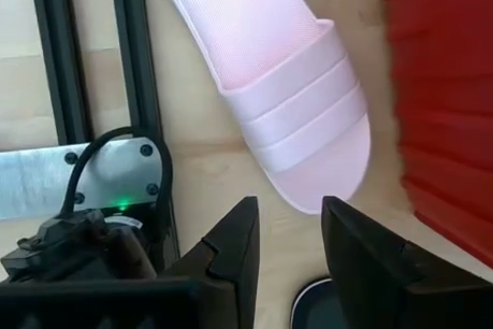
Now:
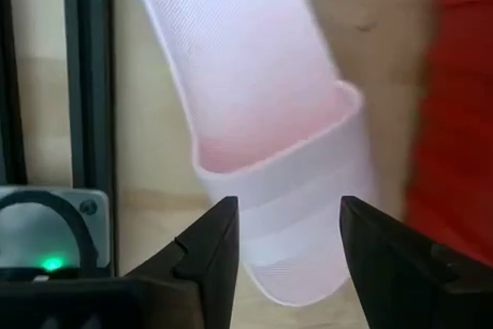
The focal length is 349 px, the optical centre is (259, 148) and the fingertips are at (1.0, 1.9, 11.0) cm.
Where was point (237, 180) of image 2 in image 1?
[250, 90]
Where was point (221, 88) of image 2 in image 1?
[226, 30]
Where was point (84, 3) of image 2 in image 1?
[127, 0]
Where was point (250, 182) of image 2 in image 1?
[260, 90]
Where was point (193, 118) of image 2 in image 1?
[210, 55]
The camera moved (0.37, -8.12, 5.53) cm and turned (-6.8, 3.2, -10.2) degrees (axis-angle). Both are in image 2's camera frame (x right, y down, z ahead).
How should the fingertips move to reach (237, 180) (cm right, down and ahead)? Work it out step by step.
Match in image 1: (250, 90)
Lens distortion: small
Without the rotation = (250, 90) rotated by (6.8, -3.2, 10.2) degrees = (245, 44)
Disparity in y = 44 - 180 = -136 px
Pixels from centre = 44 - 148 = -104 px
Depth = (focal length * move down - pixels from centre * move ahead) / disparity = (349 * (-8.12) - (-104) * 5.53) / (-136) = (-2833.88 - (-575.12)) / (-136) = -2258.76 / (-136) = 16.6 cm
Right of the camera = (x - centre x) * depth / focal length = (237 - 259) * 16.6 / 349 = -1.0 cm
Down from the camera = (y - centre y) * depth / focal length = (180 - 148) * 16.6 / 349 = 1.5 cm
Offset = (right, down, depth) - fingertips = (-1.0, 1.5, 16.6) - (1.0, 1.9, 11.0) = (-2.0, -0.4, 5.6) cm
Would closing now pinch that exact spot? no
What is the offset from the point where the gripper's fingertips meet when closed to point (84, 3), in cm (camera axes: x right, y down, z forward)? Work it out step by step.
Match in image 1: (127, 0)
Lens distortion: small
Without the rotation = (127, 0) rotated by (6.8, -3.2, 10.2) degrees = (130, -81)
Disparity in y = -81 - 3 = -84 px
Pixels from centre = -81 - 148 = -229 px
Depth = (focal length * move down - pixels from centre * move ahead) / disparity = (349 * (-8.12) - (-229) * 5.53) / (-84) = (-2833.88 - (-1266.37)) / (-84) = -1567.51 / (-84) = 18.7 cm
Right of the camera ≈ -9.6 cm
Down from the camera ≈ -7.8 cm
Offset = (right, down, depth) - fingertips = (-9.6, -7.8, 18.7) - (1.0, 1.9, 11.0) = (-10.6, -9.7, 7.7) cm
Would closing now pinch that exact spot? no
